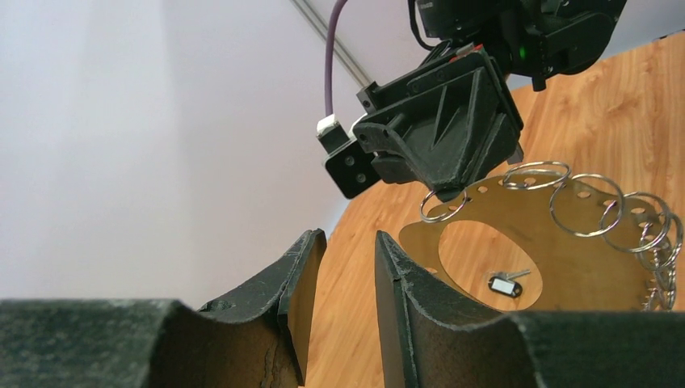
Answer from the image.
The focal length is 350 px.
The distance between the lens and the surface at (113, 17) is 66.7 centimetres.
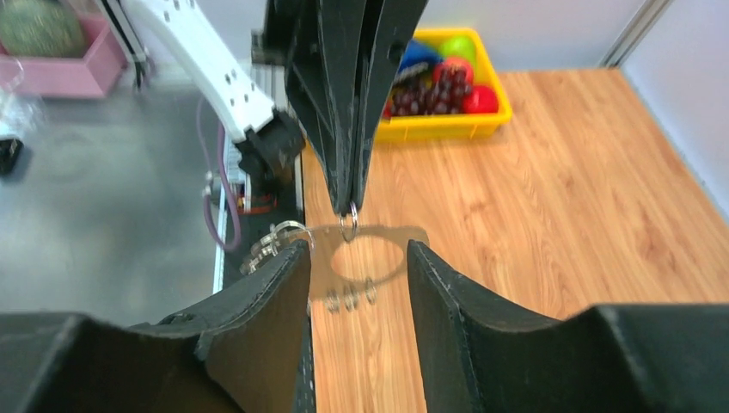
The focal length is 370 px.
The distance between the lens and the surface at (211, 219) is 56.0 centimetres.
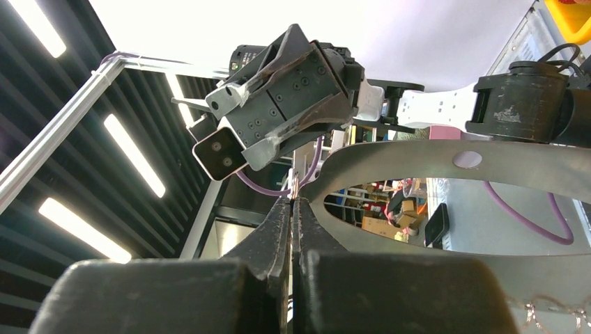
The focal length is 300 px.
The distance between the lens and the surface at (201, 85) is 362.8 centimetres.
